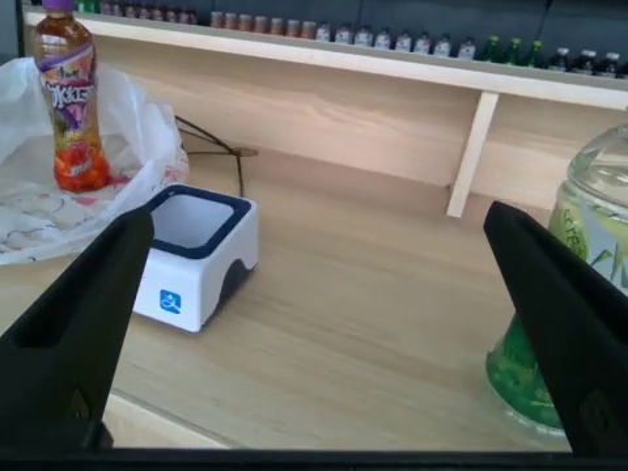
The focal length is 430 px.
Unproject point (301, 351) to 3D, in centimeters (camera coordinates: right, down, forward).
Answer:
(-1.1, 9.1, 33.9)

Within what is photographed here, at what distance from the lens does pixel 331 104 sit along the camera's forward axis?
2.206 feet

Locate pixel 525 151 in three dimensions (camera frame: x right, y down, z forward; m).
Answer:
(0.282, -0.114, 0.588)

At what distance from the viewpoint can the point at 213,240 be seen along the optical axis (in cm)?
33.6

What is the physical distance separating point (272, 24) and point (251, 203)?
1834 millimetres

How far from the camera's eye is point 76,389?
0.076 m

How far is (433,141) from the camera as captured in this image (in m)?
0.641

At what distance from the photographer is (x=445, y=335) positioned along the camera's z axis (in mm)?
371

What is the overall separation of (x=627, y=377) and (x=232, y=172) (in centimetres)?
59.5

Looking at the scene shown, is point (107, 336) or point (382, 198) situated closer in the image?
point (107, 336)

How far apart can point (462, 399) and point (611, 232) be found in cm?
16.1

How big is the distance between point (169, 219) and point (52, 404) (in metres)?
0.306

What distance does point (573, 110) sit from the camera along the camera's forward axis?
54.8 cm

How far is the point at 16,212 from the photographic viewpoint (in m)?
0.454

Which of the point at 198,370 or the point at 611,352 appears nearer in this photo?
the point at 611,352

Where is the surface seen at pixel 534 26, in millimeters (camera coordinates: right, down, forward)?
(903, -860, 1800)

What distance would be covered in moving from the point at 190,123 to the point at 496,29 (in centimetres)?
165.1

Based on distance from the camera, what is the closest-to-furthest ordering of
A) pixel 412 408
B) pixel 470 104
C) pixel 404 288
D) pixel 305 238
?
pixel 412 408
pixel 404 288
pixel 305 238
pixel 470 104

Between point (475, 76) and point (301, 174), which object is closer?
point (475, 76)

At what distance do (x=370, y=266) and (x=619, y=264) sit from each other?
25.0cm

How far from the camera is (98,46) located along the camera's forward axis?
29.93 inches

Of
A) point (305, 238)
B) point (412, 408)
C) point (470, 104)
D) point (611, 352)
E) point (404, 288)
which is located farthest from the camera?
point (470, 104)

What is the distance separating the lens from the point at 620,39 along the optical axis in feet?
5.641
